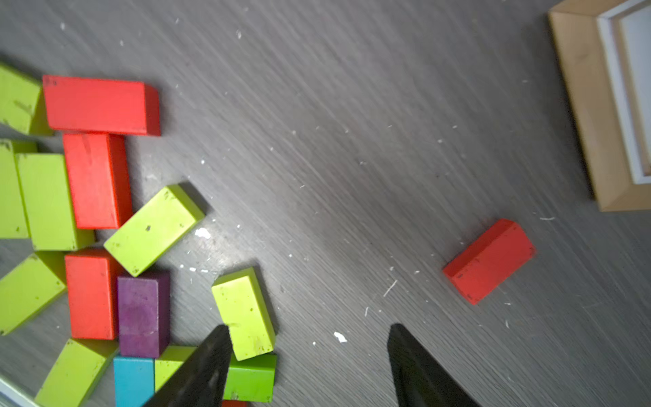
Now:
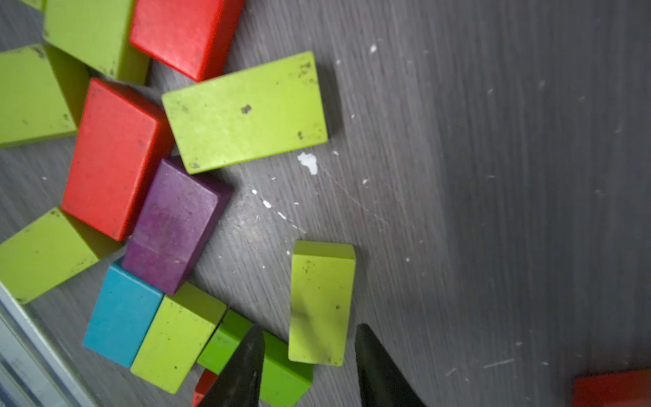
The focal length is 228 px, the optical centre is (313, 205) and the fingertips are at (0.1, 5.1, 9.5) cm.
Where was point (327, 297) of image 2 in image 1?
[242, 305]
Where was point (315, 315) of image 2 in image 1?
[240, 321]
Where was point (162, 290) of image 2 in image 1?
[151, 357]
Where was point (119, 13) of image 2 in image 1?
[67, 218]
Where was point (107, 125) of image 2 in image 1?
[81, 275]
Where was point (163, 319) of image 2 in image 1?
[160, 376]
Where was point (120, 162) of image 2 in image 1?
[95, 291]
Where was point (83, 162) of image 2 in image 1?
[75, 303]
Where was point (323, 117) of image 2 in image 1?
[192, 208]
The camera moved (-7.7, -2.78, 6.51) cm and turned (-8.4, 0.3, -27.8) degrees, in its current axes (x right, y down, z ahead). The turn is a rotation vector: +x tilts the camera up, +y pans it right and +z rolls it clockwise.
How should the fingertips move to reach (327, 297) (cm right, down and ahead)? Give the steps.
Same point in image 1: (242, 305)
Lens distortion: small
Corrected for the turn = (242, 305) rotated by (8.4, -0.3, 27.8) degrees = (214, 226)
Parallax in x = 214 − 327 = -113 px
Pixels from centre = 214 − 313 = -99 px
Depth = (focal length × move right − pixels from centre × move ahead) ÷ parallax = (228 × (-7.7) − (-99) × 6.51) ÷ (-113) = (-1755.6 − (-644.49)) ÷ (-113) = -1111.11 ÷ (-113) = 9.8 cm
Right of the camera ≈ 0.6 cm
Down from the camera ≈ 3.7 cm
From the fingertips = (right, down, depth) − fingertips = (0.6, 3.7, 9.8) − (0.1, 5.1, 9.5) = (0.5, -1.4, 0.3) cm
Between the fingers? maybe
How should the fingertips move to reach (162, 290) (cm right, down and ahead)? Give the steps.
Same point in image 1: (151, 357)
Lens distortion: small, but non-square pixels can throw off triangulation
Depth ≈ 11.7 cm
Right of the camera ≈ -7.8 cm
Down from the camera ≈ 4.1 cm
From the fingertips = (right, down, depth) − fingertips = (-7.8, 4.1, 11.7) − (0.1, 5.1, 9.5) = (-7.9, -1.0, 2.2) cm
Between the fingers? no
